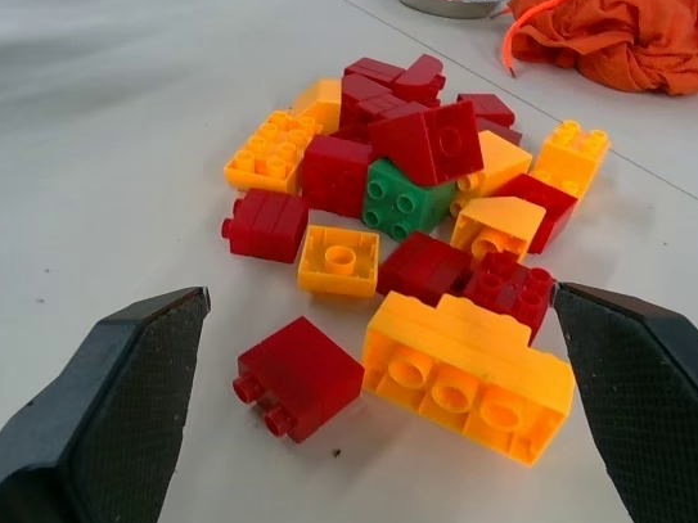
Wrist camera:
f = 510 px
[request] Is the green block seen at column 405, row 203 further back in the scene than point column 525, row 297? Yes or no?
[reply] Yes.
